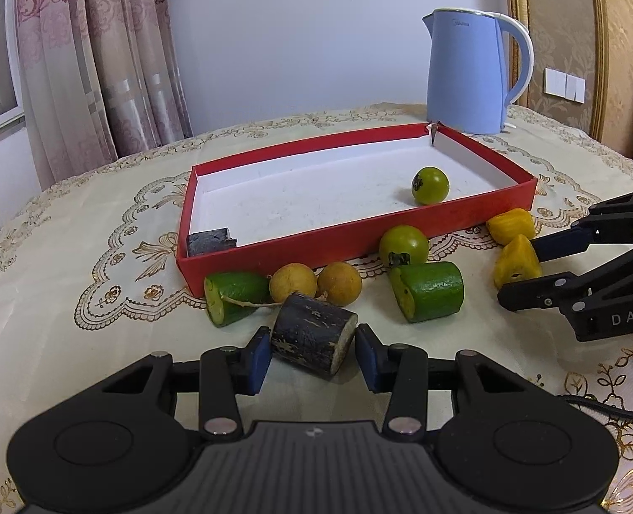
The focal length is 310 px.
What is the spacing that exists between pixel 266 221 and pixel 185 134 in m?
1.173

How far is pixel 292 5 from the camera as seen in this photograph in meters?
0.914

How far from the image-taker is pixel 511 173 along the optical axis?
0.271 meters

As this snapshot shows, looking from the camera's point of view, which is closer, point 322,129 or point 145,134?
point 322,129

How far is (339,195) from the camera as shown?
11.84 inches

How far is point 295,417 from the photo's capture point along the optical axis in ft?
0.440

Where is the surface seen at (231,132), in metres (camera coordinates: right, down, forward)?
(-0.163, -0.240, 0.557)

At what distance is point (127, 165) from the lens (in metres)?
0.498

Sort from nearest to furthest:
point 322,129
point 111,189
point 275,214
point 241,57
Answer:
point 275,214
point 111,189
point 322,129
point 241,57

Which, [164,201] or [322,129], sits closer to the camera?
[164,201]

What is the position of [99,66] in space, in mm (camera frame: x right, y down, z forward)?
(-626, -555, 617)

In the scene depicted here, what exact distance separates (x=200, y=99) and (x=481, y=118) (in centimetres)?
113.3

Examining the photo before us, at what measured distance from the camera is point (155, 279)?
227 mm

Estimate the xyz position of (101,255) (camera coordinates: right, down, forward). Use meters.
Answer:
(-0.218, -0.001, 0.265)

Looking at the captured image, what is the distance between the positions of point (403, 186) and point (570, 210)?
0.194m

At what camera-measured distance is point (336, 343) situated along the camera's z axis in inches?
5.04

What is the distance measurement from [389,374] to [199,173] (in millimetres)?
313

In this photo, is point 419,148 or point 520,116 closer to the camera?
point 419,148

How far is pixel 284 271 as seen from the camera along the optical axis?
18.5 cm

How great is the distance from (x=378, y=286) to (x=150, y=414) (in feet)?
0.538

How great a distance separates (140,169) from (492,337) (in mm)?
540

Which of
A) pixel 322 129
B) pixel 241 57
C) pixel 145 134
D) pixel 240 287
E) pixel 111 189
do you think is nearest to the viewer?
pixel 240 287

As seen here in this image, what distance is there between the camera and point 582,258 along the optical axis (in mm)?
198
